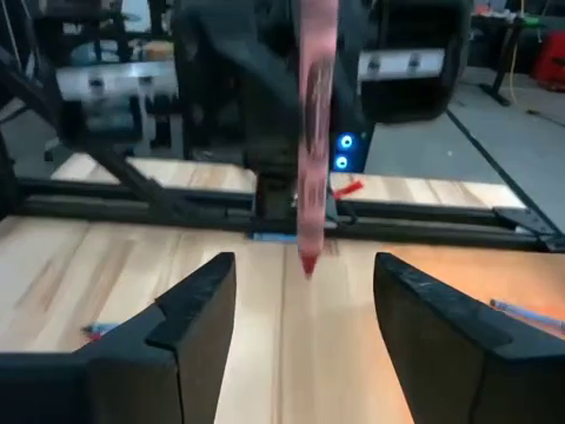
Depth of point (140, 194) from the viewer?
approx. 48.1 centimetres
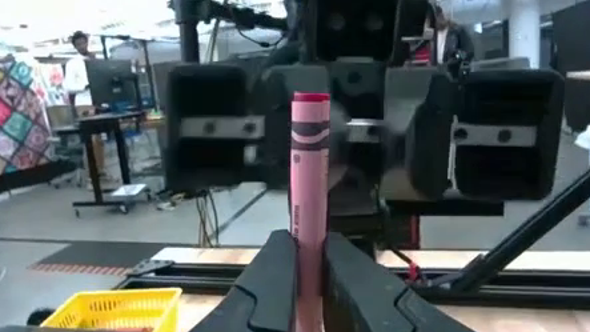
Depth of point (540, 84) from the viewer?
approx. 19.9 centimetres
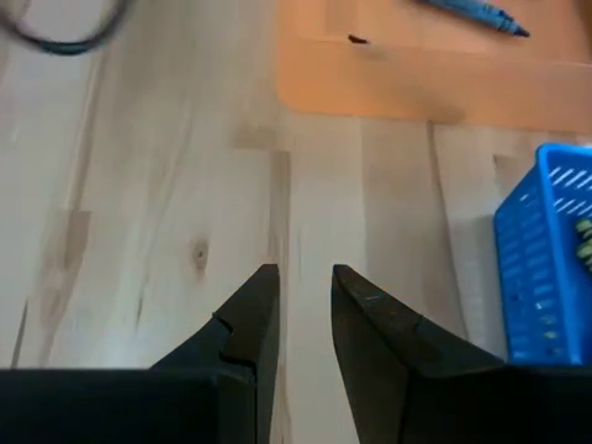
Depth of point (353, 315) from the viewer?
approx. 8.7 centimetres
